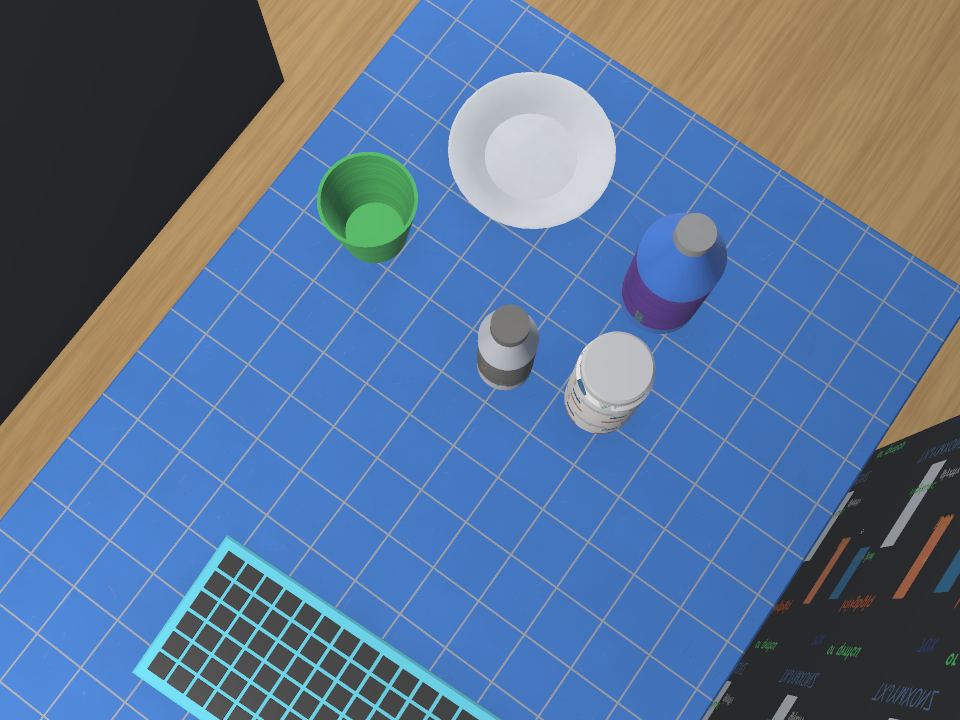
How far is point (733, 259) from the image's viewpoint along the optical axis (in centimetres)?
101.6

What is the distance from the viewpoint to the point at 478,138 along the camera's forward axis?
3.377 feet

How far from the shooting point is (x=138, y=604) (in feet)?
3.097

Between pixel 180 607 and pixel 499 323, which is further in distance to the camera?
pixel 180 607

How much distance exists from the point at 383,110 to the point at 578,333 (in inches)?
10.66

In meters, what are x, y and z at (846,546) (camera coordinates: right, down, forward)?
(0.431, 0.219, 1.352)

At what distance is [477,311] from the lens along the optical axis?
1.002 m

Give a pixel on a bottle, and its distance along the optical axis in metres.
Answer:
(506, 347), 0.876 metres

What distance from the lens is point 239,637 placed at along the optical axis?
922 mm

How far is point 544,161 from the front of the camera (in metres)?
1.030

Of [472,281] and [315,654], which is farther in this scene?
[472,281]

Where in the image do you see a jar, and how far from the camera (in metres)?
(609, 382), 0.854 metres

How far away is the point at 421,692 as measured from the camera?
915 mm

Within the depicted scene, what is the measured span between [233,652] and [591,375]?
1.193ft

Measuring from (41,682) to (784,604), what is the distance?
2.959ft

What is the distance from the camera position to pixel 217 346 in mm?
993

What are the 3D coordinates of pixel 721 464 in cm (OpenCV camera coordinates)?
(20.5, 8.9, 97.5)

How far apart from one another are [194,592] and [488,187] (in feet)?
1.397
